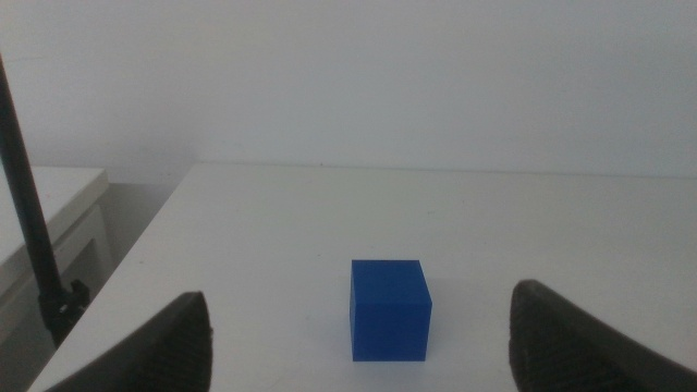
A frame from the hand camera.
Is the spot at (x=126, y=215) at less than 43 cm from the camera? No
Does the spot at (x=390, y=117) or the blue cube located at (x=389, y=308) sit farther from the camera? The spot at (x=390, y=117)
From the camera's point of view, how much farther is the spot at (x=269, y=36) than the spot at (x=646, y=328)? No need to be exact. 20 cm
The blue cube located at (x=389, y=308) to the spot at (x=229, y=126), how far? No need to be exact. 40 cm
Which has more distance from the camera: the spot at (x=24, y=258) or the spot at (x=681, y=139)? The spot at (x=681, y=139)
